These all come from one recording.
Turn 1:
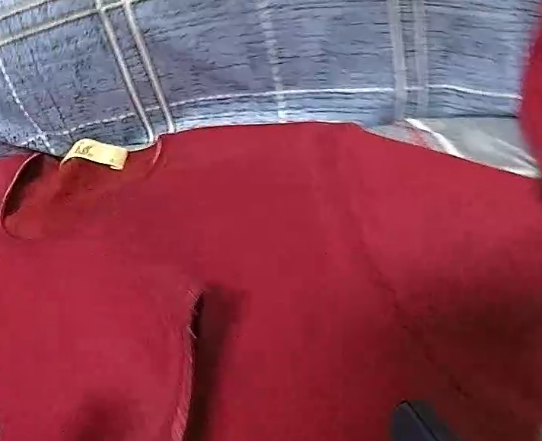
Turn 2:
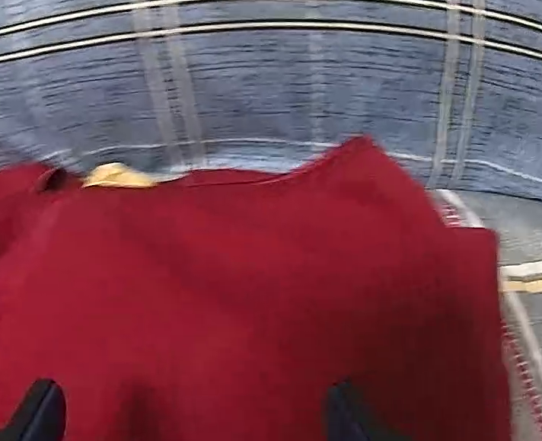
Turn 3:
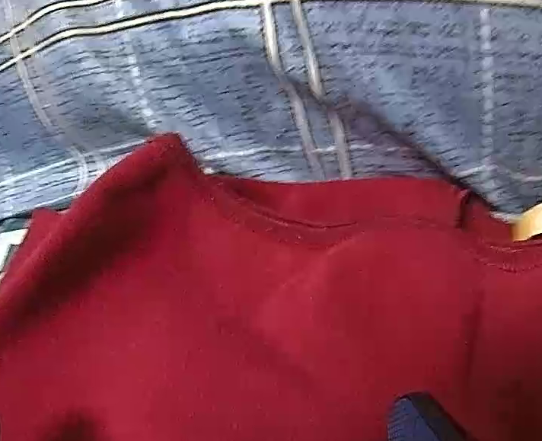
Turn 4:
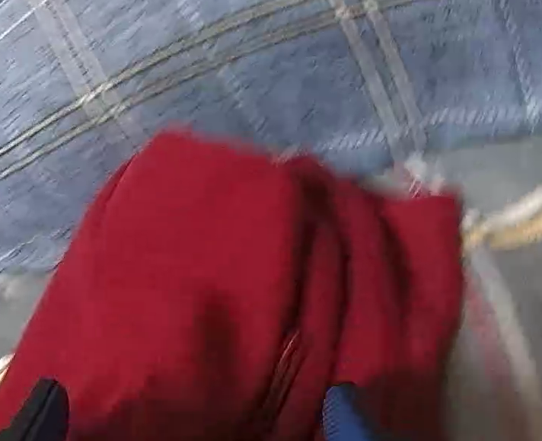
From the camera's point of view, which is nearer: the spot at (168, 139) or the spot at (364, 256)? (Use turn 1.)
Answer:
The spot at (364, 256)
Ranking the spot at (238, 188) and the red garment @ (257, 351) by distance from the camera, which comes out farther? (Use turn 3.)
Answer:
The spot at (238, 188)
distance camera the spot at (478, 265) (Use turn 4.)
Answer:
7.2 inches
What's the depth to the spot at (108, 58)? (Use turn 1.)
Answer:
9.1 inches
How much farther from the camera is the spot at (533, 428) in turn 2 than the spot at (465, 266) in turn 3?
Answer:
1.0 inches
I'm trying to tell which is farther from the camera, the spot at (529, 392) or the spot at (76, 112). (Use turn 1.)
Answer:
The spot at (76, 112)
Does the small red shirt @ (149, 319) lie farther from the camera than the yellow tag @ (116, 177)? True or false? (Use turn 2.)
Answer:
False
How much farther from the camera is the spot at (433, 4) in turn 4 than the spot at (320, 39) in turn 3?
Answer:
2.0 inches
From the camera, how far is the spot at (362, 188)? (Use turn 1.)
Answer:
8.7 inches
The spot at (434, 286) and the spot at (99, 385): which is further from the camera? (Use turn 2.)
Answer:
The spot at (434, 286)
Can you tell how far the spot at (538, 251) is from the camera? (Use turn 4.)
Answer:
6.7 inches
